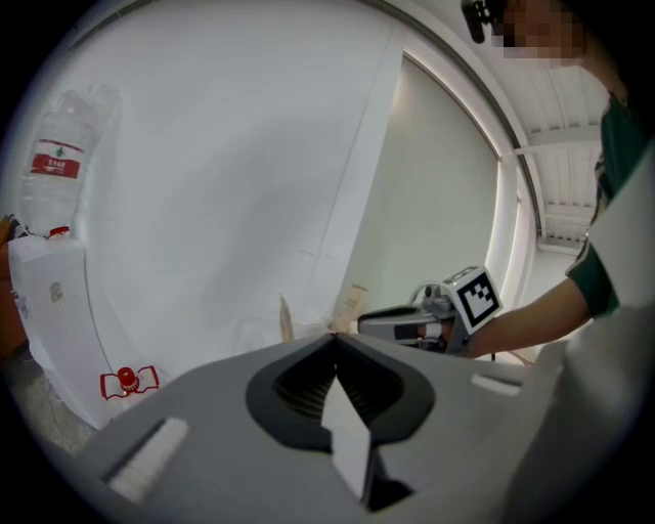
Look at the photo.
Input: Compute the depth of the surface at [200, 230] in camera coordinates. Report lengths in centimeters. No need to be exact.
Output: Along the camera's viewing axis, the surface at [200, 230] is 33 cm out.
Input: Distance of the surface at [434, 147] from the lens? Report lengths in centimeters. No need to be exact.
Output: The surface at [434, 147] has a depth from the camera of 69 cm.
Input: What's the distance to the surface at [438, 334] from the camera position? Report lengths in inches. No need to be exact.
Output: The range from the camera to the surface at [438, 334] is 6 in.
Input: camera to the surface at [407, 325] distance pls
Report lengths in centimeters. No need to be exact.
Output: The depth of the surface at [407, 325] is 18 cm.
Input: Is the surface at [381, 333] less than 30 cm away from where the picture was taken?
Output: Yes
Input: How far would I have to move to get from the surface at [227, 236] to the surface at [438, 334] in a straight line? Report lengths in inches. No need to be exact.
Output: The estimated distance from the surface at [438, 334] to the surface at [227, 236] is 19 in.
